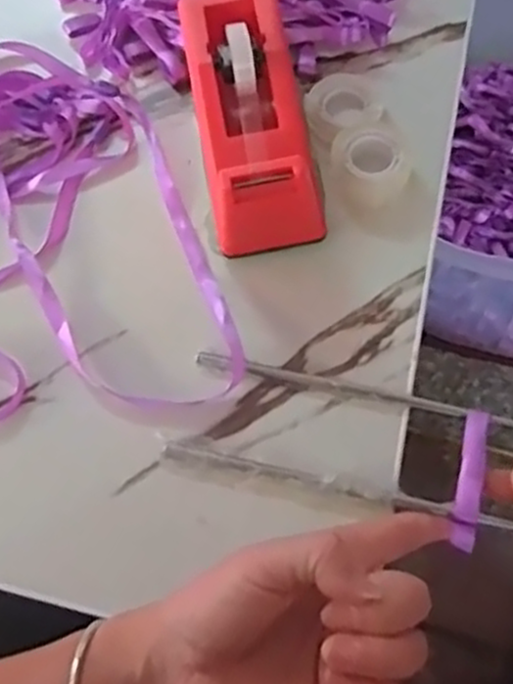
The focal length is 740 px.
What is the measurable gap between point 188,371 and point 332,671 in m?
0.162

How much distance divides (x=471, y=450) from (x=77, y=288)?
9.18 inches

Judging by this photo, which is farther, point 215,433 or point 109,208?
point 109,208

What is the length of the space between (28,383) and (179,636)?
0.530 feet

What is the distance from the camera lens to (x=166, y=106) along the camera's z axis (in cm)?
47.5

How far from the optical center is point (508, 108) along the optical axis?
2.809 ft

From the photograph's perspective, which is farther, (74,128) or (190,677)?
(74,128)

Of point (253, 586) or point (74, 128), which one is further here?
point (74, 128)

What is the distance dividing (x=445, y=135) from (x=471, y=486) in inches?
8.31

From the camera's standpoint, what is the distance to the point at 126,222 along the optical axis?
17.65 inches

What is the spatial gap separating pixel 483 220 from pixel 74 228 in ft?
1.589

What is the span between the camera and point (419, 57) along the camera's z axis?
471mm

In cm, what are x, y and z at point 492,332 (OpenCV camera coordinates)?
(24.1, -1.1, 75.7)

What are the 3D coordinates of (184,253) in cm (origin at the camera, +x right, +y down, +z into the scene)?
(-4.2, -5.2, 43.2)

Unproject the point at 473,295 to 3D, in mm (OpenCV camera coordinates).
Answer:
(224, -50, 762)

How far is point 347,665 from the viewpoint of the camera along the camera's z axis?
307 millimetres

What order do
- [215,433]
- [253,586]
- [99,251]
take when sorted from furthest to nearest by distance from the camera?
[99,251] → [215,433] → [253,586]

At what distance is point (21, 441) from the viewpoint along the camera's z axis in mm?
405

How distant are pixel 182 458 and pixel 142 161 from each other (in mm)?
190

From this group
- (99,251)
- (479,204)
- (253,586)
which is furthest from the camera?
(479,204)

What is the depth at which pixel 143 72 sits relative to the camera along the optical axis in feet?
1.597

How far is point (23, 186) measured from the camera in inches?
17.99

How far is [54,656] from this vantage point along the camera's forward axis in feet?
1.097
